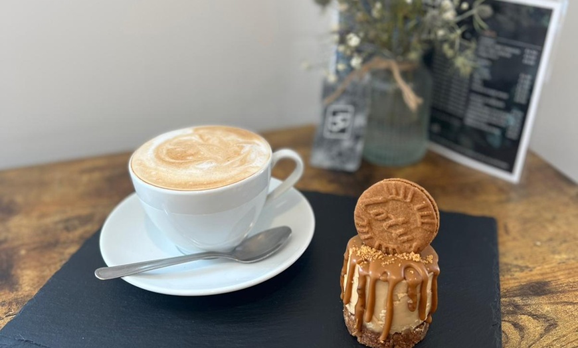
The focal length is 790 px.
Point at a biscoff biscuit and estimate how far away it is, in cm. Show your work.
Pixel: (396, 216)
Endpoints: (355, 210), (439, 222)
Size in pixels = √((439 − 355)² + (222 − 210)²) = 85 px
Physical size ≈ 5.3 cm
Depth = focal length × physical size ÷ size in pixels = 790 × 5.3 ÷ 85 = 49.3 cm
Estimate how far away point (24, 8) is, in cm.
67.3
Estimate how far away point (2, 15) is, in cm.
67.0
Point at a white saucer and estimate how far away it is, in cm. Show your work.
Pixel: (202, 274)
Endpoints: (102, 256), (309, 240)
Size in pixels = √((309 − 102)² + (256 − 240)²) = 208 px
Physical size ≈ 14.7 cm
Depth = focal length × physical size ÷ size in pixels = 790 × 14.7 ÷ 208 = 55.8 cm
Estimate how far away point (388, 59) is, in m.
0.670
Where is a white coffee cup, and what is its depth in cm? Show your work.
Pixel: (213, 203)
Endpoints: (148, 216), (298, 179)
Size in pixels = √((298 − 148)² + (216 − 179)²) = 154 px
Physical size ≈ 10.4 cm
Depth = focal length × physical size ÷ size in pixels = 790 × 10.4 ÷ 154 = 53.4 cm
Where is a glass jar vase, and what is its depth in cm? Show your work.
Pixel: (398, 119)
Endpoints: (388, 165), (407, 68)
Size in pixels = √((407 − 388)² + (165 − 68)²) = 99 px
Physical size ≈ 8.8 cm
Depth = focal length × physical size ÷ size in pixels = 790 × 8.8 ÷ 99 = 70.2 cm
